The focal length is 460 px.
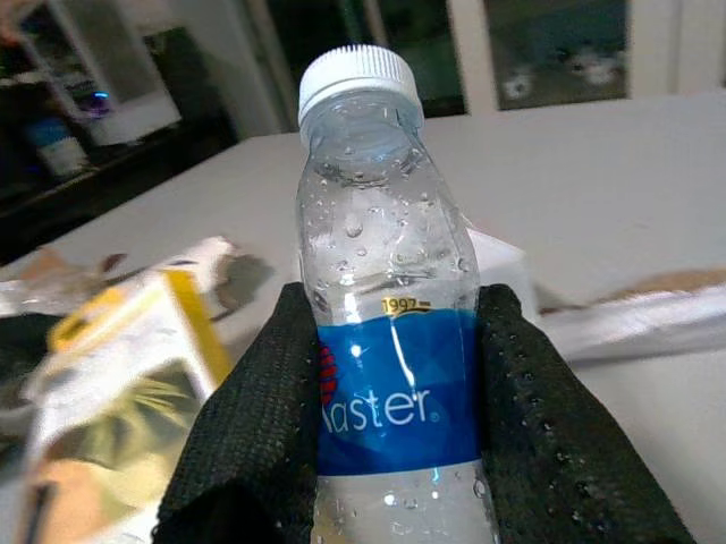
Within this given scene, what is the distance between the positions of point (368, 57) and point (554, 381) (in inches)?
2.82

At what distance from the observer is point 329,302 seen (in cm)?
8.2

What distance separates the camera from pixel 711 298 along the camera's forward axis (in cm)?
16.3

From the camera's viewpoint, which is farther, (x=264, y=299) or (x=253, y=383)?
(x=264, y=299)

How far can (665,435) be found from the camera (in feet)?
0.489

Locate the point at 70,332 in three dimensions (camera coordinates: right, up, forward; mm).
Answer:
(-144, -34, 225)

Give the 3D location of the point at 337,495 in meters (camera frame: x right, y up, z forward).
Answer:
(-0.004, -0.038, 0.074)

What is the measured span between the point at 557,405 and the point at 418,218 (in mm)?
42

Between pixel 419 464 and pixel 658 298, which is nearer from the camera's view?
pixel 419 464

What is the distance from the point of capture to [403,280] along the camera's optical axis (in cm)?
8.1

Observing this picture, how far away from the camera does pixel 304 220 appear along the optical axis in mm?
95

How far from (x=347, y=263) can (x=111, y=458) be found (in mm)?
133

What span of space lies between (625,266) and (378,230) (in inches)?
7.57

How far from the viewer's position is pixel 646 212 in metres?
0.265

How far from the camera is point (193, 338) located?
20.1 cm

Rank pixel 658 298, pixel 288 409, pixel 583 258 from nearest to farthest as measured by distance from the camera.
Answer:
pixel 288 409 → pixel 658 298 → pixel 583 258

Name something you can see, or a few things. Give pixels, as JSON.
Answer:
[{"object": "clear plastic bottle", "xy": [386, 341]}]

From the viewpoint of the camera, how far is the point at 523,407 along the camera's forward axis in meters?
0.064
